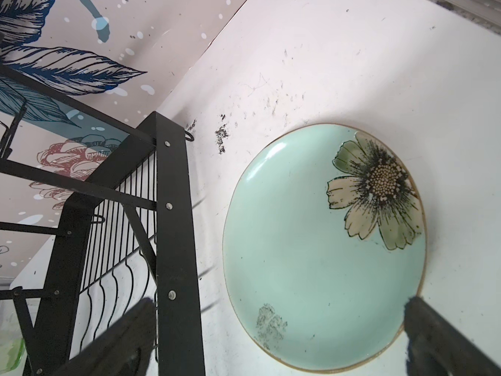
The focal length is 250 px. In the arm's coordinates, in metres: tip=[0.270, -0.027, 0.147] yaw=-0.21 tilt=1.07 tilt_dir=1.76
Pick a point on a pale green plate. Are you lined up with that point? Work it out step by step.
Pale green plate: pixel (325, 239)
Where the gripper would land if lowered straight down: (374, 304)
Gap right in the picture ≈ -0.036 m
Gap up in the picture ≈ 0.050 m
Picture right, in the arm's axes = (cos(yaw), sin(yaw)) = (cos(-0.21), sin(-0.21)) = (0.978, -0.208)
Picture up, in the arm's axes = (-sin(yaw), cos(yaw)) = (0.208, 0.978)
Move = gap right · picture right + gap up · picture up = -0.036 · (0.978, -0.208) + 0.050 · (0.208, 0.978) = (-0.025, 0.056) m
Target = tip + move = (0.270, -0.027) + (-0.025, 0.056) = (0.245, 0.029) m
Distance to move = √((-0.025)² + 0.056²) = 0.061 m
Lined up (within 0.02 m)? 0.061 ≥ 0.02, so no
